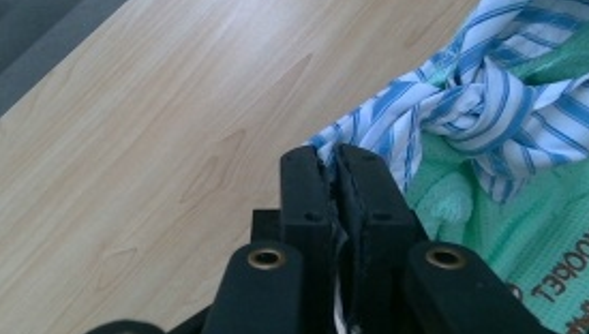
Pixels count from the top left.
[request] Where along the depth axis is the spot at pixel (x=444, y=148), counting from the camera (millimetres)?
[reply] I'd estimate 120 millimetres.
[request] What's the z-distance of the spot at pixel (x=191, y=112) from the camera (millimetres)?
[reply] Depth: 317 millimetres.
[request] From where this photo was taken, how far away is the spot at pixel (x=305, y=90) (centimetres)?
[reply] It's about 30.4 centimetres away.
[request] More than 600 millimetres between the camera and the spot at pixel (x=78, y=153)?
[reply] no
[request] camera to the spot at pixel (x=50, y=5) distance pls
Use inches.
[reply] 53.7 inches, roughly.
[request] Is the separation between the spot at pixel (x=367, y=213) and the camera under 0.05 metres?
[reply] no
